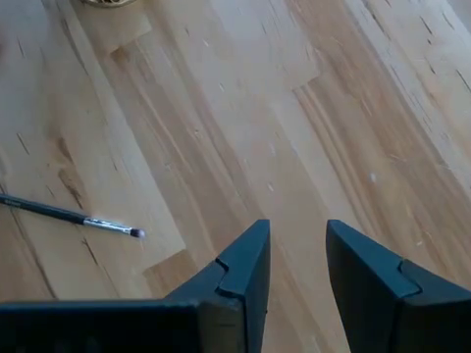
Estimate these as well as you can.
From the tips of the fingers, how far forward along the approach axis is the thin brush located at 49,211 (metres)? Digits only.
0.090

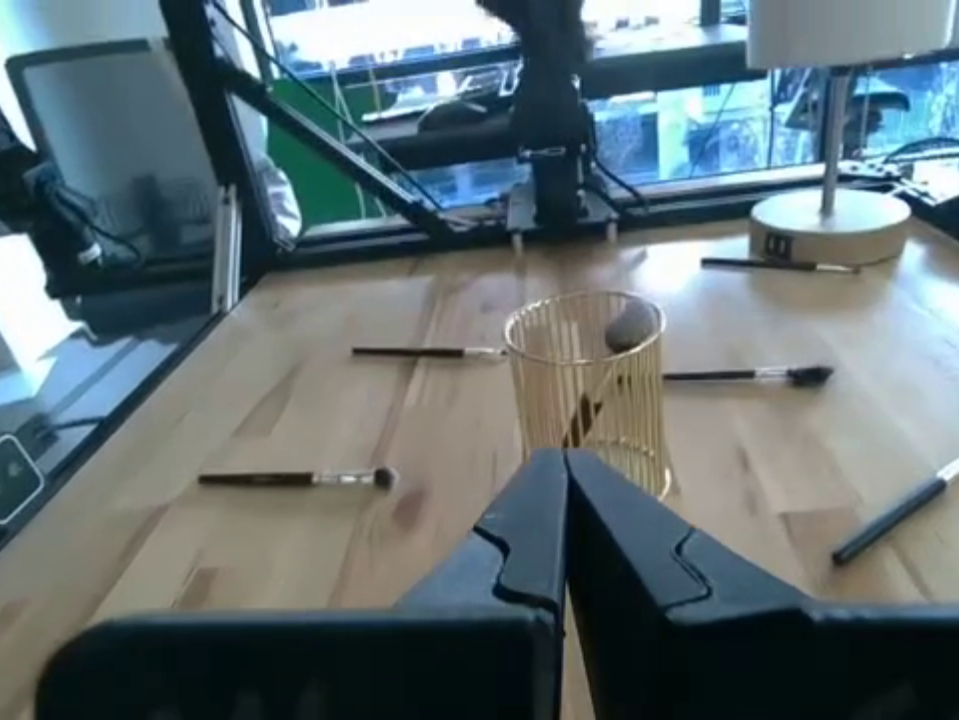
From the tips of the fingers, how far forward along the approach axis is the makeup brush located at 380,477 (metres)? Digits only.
0.249

